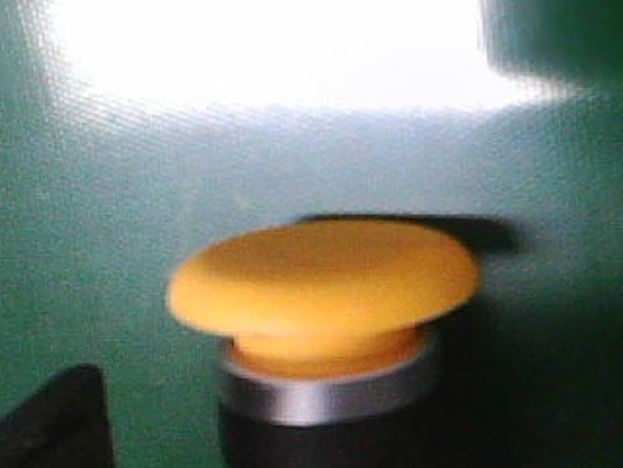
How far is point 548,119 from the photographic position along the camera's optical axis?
0.13m

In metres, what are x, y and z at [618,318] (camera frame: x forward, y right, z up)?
(0.135, 0.044, -0.012)

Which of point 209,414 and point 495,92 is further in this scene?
point 209,414

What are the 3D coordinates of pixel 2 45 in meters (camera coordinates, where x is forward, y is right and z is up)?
(0.158, -0.049, 0.030)

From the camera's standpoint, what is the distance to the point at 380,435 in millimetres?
118

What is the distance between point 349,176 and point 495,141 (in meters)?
0.02

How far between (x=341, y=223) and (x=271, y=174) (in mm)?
15

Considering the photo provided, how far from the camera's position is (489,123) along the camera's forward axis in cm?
13.6

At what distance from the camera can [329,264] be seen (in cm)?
12.4

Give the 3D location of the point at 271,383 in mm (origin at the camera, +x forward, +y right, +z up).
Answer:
(119, -5, -18)

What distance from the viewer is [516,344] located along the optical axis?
14.0 centimetres

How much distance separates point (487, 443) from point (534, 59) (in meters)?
0.06

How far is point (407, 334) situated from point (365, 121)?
0.03m

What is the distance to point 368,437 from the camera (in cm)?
11.8

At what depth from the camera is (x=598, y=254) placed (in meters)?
0.13

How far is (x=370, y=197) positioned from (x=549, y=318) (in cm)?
3.2

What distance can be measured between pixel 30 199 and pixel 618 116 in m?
0.09

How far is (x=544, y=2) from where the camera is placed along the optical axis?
0.13 meters

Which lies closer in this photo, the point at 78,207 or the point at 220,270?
the point at 220,270

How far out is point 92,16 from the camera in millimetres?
152

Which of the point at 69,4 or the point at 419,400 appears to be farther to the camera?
the point at 69,4
